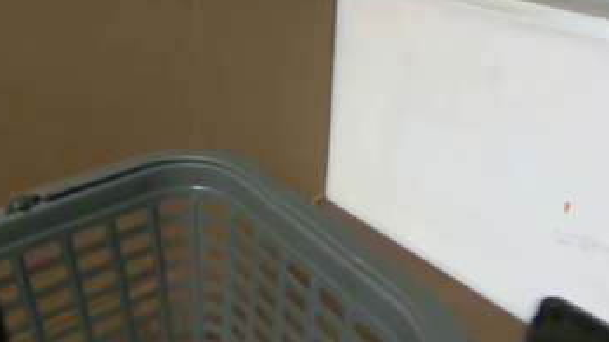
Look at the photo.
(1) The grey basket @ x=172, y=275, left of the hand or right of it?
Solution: Left
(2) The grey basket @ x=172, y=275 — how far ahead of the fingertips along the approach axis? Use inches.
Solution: 12.3 in
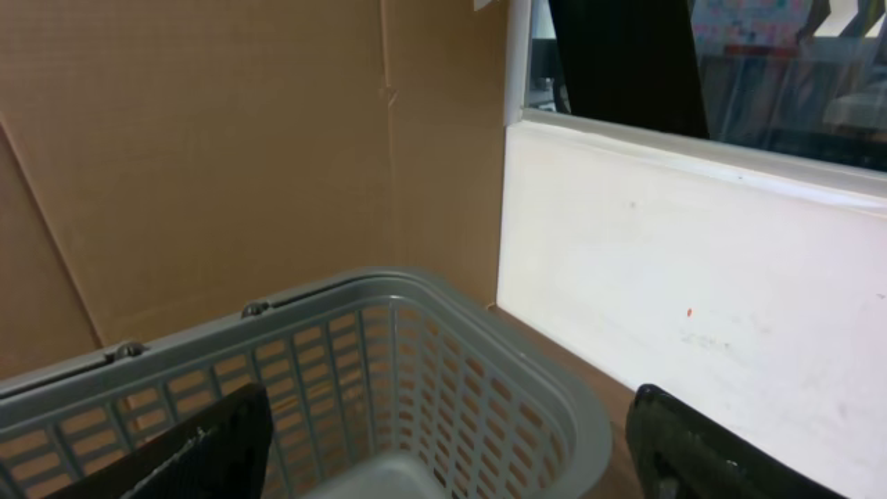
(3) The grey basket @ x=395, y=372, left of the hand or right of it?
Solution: Left
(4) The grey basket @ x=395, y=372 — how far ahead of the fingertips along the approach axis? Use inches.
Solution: 12.4 in
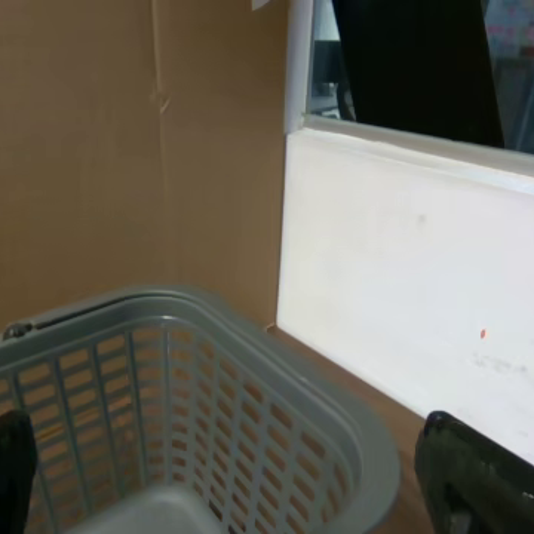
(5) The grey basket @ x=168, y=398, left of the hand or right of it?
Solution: Left
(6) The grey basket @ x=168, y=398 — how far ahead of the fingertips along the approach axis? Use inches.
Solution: 12.4 in
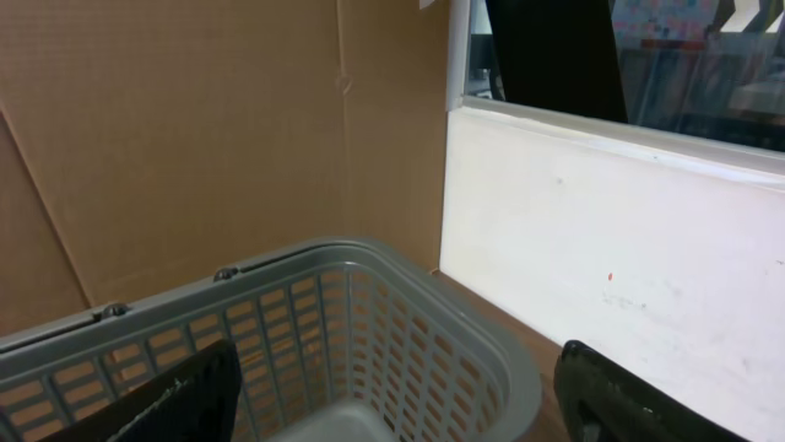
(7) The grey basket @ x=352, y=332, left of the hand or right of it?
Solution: Left
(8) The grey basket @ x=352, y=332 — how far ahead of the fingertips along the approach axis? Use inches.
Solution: 12.4 in
